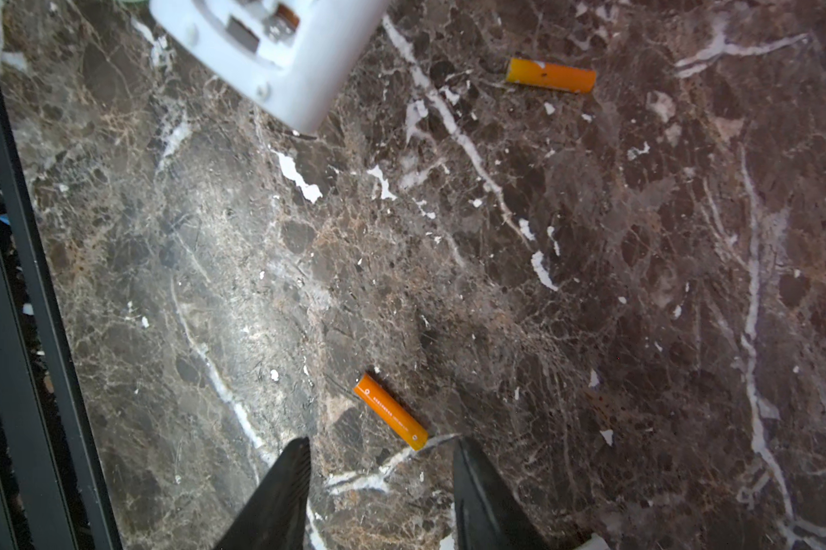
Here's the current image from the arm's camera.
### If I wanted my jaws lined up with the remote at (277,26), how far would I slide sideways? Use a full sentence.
To be in line with the remote at (277,26), the fingertips should slide 2.3 cm to the left.

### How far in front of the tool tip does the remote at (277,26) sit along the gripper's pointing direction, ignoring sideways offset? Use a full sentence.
The along-axis distance from the fingertips to the remote at (277,26) works out to 3.4 cm.

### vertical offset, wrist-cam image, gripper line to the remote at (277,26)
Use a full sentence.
For the arm to point straight at the remote at (277,26), its up/down shift in the gripper's own frame is 10.0 cm up.

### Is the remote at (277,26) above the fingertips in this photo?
Yes.

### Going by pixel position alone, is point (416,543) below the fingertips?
Yes.

